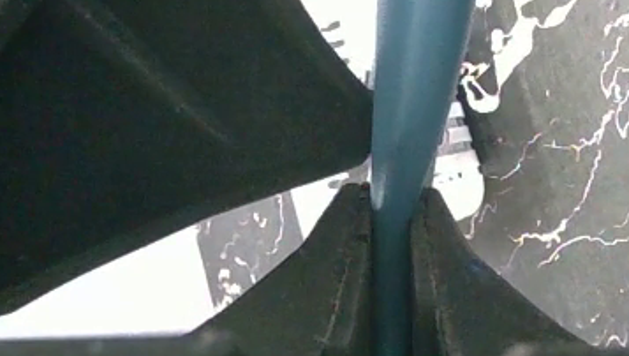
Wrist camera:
nearer the camera, point (307, 57) or point (314, 321):
Point (314, 321)
point (9, 6) ↔ point (307, 57) distance:
54 millimetres
point (9, 6) observed depth:
85 millimetres
which farther point (506, 337) vs point (182, 247):
Point (182, 247)
